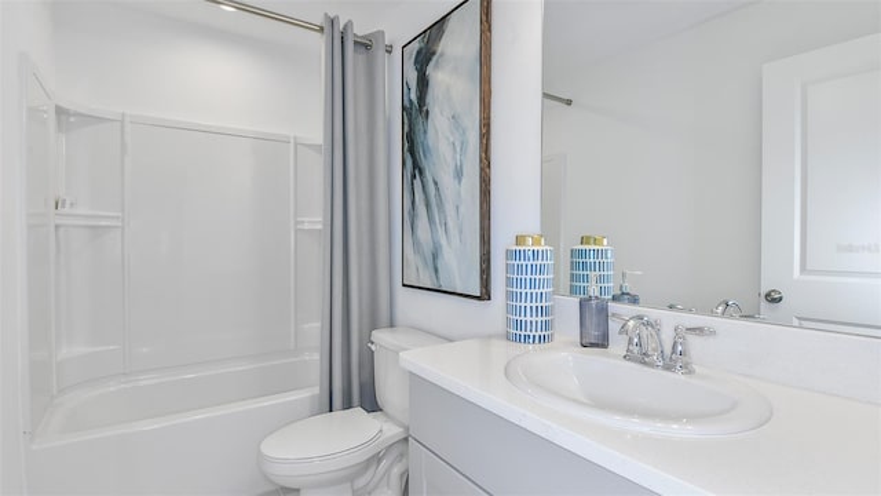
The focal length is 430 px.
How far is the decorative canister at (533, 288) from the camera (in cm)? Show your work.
Edge pixels: (529, 234), (529, 344)
Actual span ≈ 31.9 cm
Span in the image = 344 - 234 = 110 px
Depth = focal length × actual span / span in the image = 430 × 31.9 / 110 = 124.7 cm
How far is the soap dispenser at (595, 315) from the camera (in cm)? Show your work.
Edge pixels: (594, 272), (594, 348)
Actual span ≈ 20.4 cm
Span in the image = 348 - 272 = 76 px
Depth = focal length × actual span / span in the image = 430 × 20.4 / 76 = 115.4 cm
